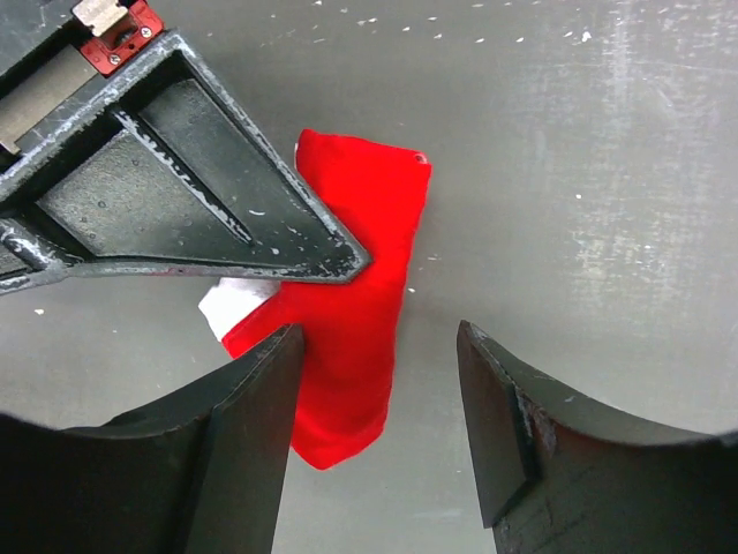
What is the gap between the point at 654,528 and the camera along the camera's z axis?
47mm

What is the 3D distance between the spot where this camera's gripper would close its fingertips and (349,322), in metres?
0.01

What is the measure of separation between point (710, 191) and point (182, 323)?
0.23 m

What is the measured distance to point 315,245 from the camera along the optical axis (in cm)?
13.8

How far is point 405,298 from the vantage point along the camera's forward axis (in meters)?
0.19

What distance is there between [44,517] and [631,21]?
19.6cm

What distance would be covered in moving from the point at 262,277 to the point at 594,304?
123 millimetres

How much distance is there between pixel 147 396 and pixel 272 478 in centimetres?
16.1

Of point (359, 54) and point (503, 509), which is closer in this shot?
point (503, 509)

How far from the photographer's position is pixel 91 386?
0.25 meters

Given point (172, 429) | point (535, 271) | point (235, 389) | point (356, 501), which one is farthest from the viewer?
point (356, 501)

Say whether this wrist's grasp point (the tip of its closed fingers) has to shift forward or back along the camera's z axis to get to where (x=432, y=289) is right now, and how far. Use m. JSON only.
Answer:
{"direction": "forward", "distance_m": 0.038}

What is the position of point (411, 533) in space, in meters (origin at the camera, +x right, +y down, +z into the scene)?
(0.017, 0.119, 0.208)

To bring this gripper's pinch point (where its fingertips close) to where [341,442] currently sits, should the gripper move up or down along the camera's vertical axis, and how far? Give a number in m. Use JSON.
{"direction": "down", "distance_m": 0.041}

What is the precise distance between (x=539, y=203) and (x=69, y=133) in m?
0.15

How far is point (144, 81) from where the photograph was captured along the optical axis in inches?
4.15

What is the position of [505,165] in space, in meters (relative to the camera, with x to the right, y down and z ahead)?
(0.050, -0.043, 0.171)

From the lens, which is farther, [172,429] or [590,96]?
[590,96]

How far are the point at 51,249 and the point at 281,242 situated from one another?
58 millimetres

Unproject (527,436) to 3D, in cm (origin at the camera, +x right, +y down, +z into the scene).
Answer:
(2.6, 2.7, 7.7)

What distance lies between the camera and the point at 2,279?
10.8cm

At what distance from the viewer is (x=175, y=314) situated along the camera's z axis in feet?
0.73

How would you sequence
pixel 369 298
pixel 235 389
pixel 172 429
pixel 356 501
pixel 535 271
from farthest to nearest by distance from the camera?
pixel 356 501 → pixel 535 271 → pixel 369 298 → pixel 235 389 → pixel 172 429

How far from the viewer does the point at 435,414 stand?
0.642ft

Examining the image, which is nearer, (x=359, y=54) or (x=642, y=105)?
(x=642, y=105)

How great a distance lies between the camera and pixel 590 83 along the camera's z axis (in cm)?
15.9

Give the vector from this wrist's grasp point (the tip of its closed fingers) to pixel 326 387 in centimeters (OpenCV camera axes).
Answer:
(-1.8, 2.0, 1.3)
